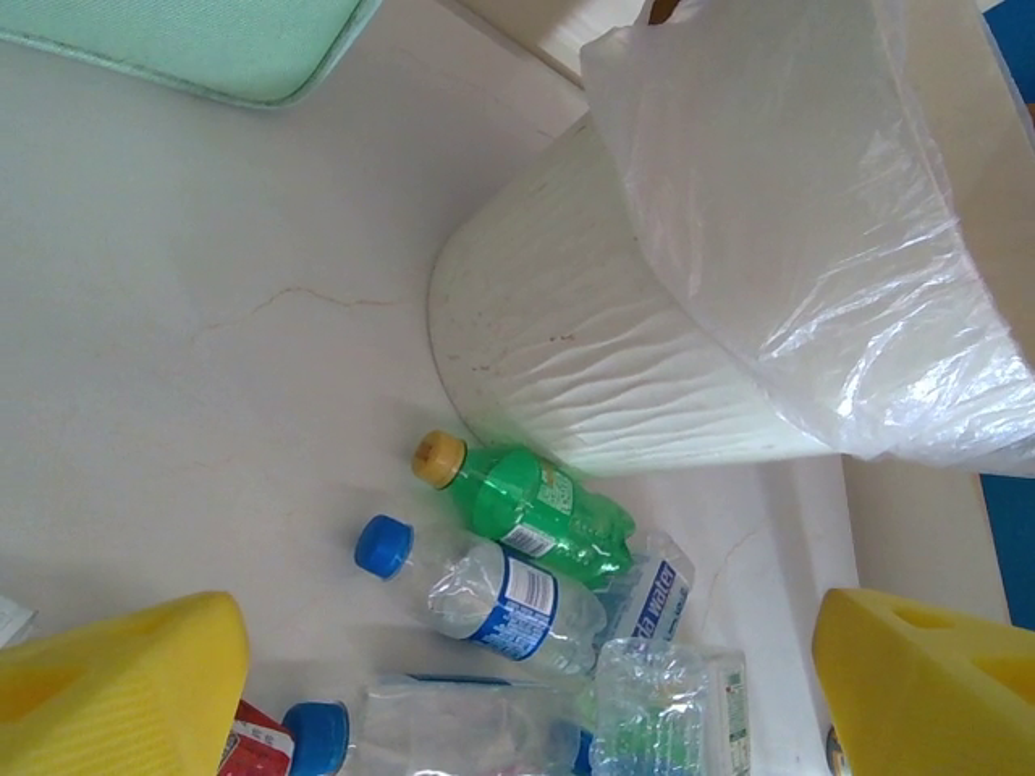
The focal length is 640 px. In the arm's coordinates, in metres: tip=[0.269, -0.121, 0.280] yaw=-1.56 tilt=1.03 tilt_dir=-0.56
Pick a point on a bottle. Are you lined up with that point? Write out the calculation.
Bottle: pixel (519, 501)
Where the gripper would land if lowered vertically: (139, 627)
Gap right in the image ≈ 0.175 m
Gap up in the image ≈ 0.067 m
Image right, in the arm's axes = (cos(yaw), sin(yaw)) = (cos(-1.56), sin(-1.56)) = (0.011, -1.000)
Image up, in the arm's axes = (-sin(yaw), cos(yaw)) = (1.000, 0.011)
Move = gap right × image right + gap up × image up = 0.175 × (0.011, -1.000) + 0.067 × (1.000, 0.011) = (0.069, -0.174) m
Target = tip + move = (0.269, -0.121) + (0.069, -0.174) = (0.338, -0.295) m
Length of the move = √(0.069² + (-0.174)²) = 0.187 m
Lined up (within 0.02 m)? 0.187 ≥ 0.02, so no
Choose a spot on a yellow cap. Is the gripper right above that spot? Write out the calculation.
Yellow cap: pixel (440, 453)
Where the gripper would land if lowered vertically: (139, 627)
Gap right in the image ≈ 0.127 m
Gap up in the image ≈ 0.091 m
Image right, in the arm's axes = (cos(yaw), sin(yaw)) = (cos(-1.56), sin(-1.56)) = (0.011, -1.000)
Image up, in the arm's axes = (-sin(yaw), cos(yaw)) = (1.000, 0.011)
Move = gap right × image right + gap up × image up = 0.127 × (0.011, -1.000) + 0.091 × (1.000, 0.011) = (0.092, -0.126) m
Target = tip + move = (0.269, -0.121) + (0.092, -0.126) = (0.361, -0.247) m
Length of the move = √(0.092² + (-0.126)²) = 0.156 m
Lined up (within 0.02 m)? 0.156 ≥ 0.02, so no
